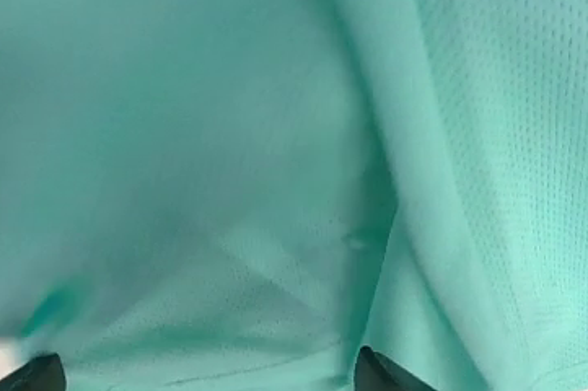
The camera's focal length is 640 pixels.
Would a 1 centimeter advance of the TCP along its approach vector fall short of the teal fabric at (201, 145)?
yes
